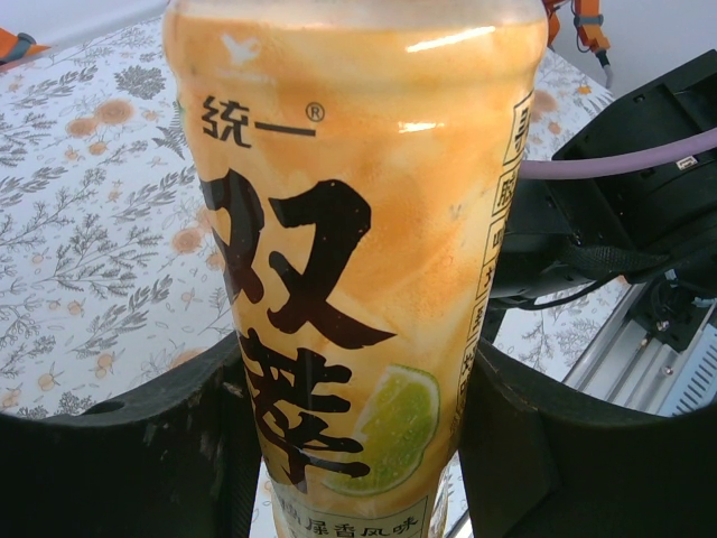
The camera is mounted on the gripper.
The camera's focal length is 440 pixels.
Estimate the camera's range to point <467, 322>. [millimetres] 88 millimetres
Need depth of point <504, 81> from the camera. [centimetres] 6.4 centimetres
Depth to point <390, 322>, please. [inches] 3.1 inches
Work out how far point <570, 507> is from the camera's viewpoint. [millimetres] 64 millimetres
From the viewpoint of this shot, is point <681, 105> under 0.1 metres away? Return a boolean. false
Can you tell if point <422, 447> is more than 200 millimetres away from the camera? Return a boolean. false
